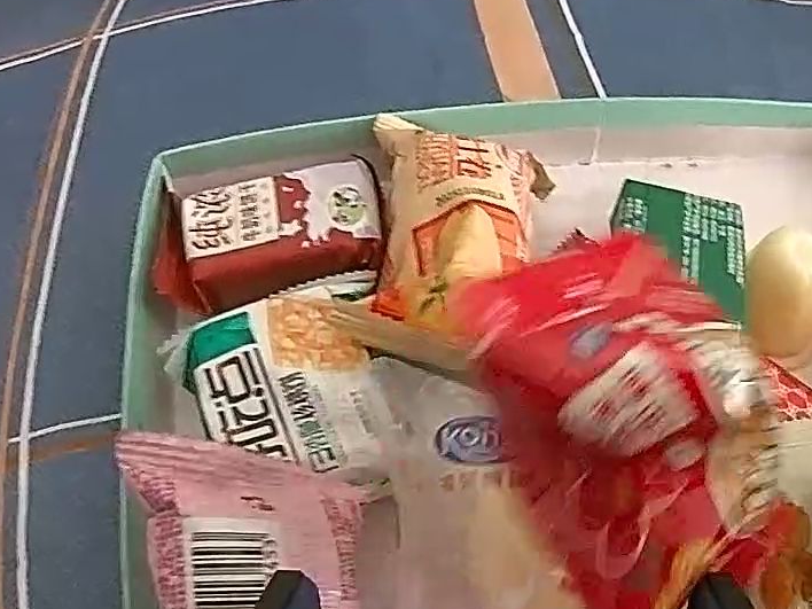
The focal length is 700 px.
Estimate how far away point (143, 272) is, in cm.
19.5
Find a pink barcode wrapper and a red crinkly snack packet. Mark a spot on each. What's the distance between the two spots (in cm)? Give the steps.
Pink barcode wrapper: at (231, 514), depth ≈ 13.3 cm
Red crinkly snack packet: at (632, 405), depth ≈ 11.4 cm
Gap across the image ≈ 7.9 cm
Depth gap = 13.3 − 11.4 = 1.9 cm
Total distance = √(gap across the image² + depth gap²) = √(7.9² + 1.9²) = 8.1 cm
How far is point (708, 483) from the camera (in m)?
0.11
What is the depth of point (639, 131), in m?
0.26
